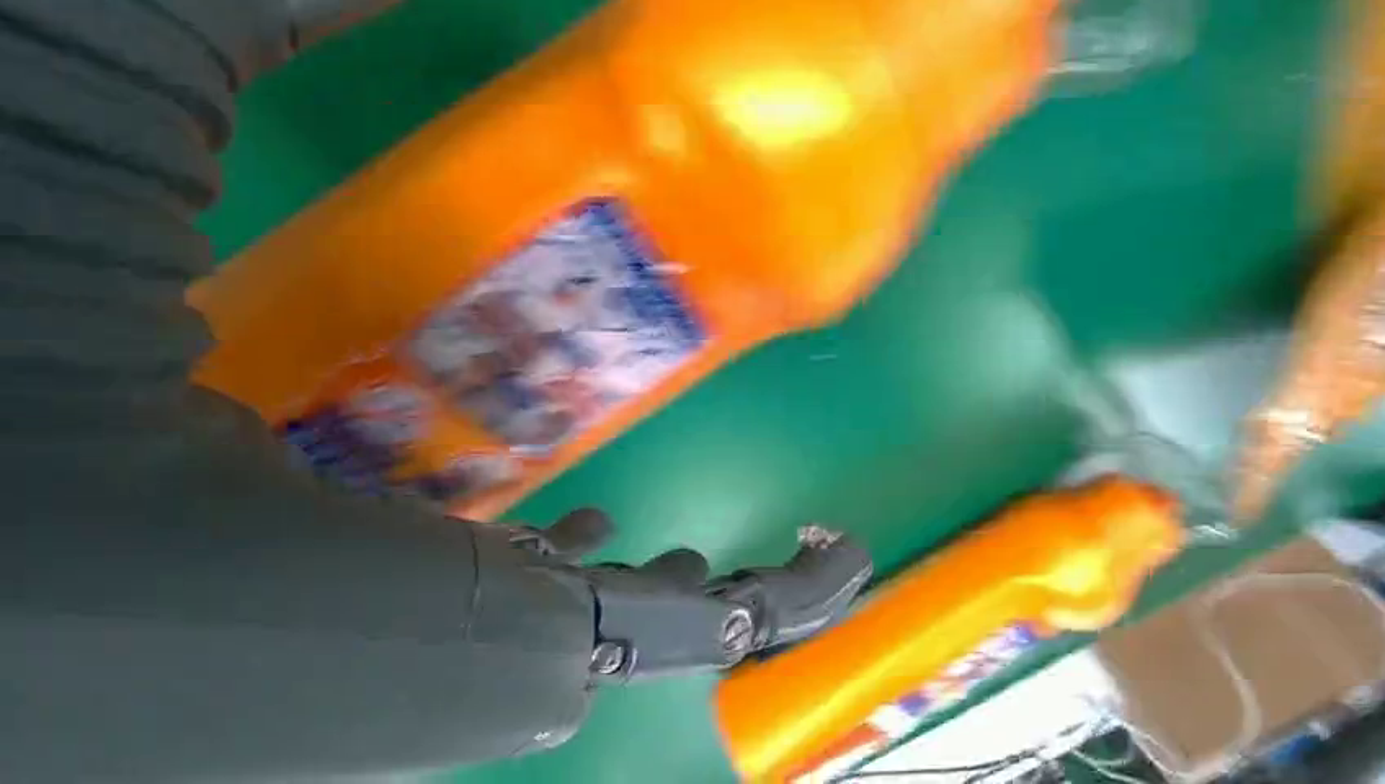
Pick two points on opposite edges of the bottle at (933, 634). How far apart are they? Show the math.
True span ~ 26.3 cm
Opposite edges: (727, 750), (1175, 500)
Apparent span = sqrt((1175 - 727)**2 + (750 - 500)**2) = 513 px
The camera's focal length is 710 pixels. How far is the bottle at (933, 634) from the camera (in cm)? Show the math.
Distance from the camera = focal length * true span / apparent span = 710 * 26.3 / 513 = 36.4 cm
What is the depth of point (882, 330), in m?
0.26
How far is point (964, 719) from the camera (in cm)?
68.9
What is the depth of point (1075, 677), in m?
0.70
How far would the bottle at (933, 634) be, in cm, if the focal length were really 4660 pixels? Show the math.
Distance from the camera = focal length * true span / apparent span = 4660 * 26.3 / 513 = 238.9 cm
